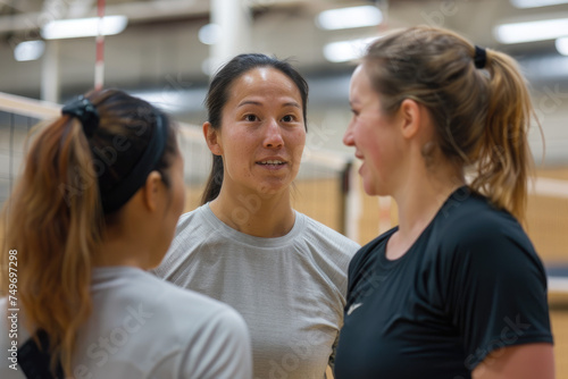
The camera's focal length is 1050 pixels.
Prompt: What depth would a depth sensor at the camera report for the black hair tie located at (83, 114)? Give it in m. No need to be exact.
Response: 1.5

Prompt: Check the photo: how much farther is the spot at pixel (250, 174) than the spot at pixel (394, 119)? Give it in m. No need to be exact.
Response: 0.4

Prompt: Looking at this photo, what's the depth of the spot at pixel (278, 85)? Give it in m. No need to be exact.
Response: 2.2

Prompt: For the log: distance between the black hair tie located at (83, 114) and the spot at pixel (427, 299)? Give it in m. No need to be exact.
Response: 0.6

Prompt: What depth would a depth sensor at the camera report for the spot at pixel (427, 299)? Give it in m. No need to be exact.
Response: 1.6

